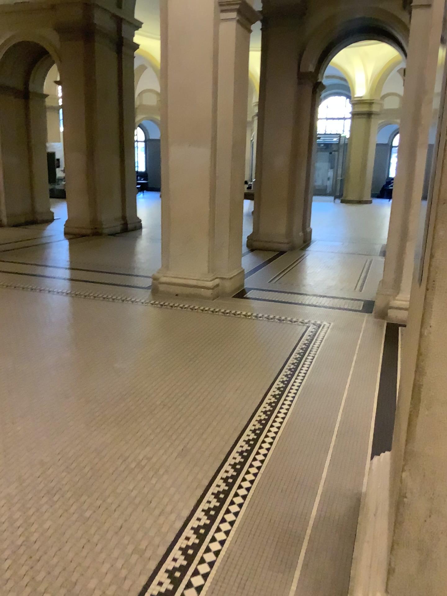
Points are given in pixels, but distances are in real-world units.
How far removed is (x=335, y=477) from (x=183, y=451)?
793 mm

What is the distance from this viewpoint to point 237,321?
4906 millimetres

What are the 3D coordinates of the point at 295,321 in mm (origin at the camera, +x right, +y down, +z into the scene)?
(722, 295, 4895)

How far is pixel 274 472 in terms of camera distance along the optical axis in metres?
2.50

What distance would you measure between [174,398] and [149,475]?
865mm

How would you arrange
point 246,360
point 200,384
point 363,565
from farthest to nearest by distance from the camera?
point 246,360
point 200,384
point 363,565

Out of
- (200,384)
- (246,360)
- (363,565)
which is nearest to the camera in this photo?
(363,565)

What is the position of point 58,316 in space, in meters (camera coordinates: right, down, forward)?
(-1.60, 0.25, 4.83)

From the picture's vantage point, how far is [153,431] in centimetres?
286

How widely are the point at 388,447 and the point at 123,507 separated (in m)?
1.38

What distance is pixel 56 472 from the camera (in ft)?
7.95

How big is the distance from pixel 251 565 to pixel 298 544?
23cm

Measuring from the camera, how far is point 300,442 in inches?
109

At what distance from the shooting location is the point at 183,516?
84.5 inches

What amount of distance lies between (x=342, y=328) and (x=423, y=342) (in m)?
3.20

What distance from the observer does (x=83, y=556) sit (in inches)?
75.5

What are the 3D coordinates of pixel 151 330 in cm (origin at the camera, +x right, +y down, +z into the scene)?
(-66, 36, 458)

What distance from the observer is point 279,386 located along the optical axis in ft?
11.5

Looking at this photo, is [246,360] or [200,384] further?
[246,360]

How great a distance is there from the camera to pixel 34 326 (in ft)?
15.0

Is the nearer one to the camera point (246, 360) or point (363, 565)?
point (363, 565)

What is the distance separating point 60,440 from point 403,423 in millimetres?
1962
